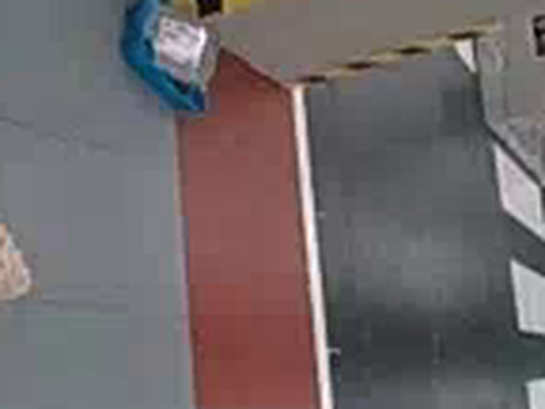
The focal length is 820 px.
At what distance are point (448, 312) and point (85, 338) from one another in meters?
3.245

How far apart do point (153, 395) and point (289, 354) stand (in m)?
0.826

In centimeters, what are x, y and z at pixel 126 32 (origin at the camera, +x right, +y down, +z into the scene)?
(-40.3, -47.1, 226.1)

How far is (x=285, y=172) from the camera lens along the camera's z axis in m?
3.067

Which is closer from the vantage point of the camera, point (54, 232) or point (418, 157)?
point (54, 232)

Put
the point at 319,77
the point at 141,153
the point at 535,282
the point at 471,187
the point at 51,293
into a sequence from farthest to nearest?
the point at 535,282 → the point at 471,187 → the point at 319,77 → the point at 141,153 → the point at 51,293

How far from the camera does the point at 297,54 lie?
9.549 feet

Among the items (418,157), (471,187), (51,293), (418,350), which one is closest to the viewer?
(51,293)

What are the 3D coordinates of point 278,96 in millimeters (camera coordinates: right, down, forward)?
(14, -401, 3119)

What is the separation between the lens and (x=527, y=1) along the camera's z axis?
2.674 m

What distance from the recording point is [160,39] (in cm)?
227.5

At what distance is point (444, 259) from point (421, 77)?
1.131 metres

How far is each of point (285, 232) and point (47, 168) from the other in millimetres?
1247

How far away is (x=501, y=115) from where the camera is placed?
22.894 ft

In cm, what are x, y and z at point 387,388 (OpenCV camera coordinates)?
(50.4, 81.5, 364.3)

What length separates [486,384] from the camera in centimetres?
529.6

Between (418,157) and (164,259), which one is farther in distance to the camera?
(418,157)

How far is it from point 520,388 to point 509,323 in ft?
1.618

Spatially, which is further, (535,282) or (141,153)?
(535,282)

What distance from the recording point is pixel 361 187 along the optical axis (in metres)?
3.798

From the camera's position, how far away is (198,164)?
2497 mm

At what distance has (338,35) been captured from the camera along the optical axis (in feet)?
9.129

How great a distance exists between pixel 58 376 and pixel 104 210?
45.5 cm
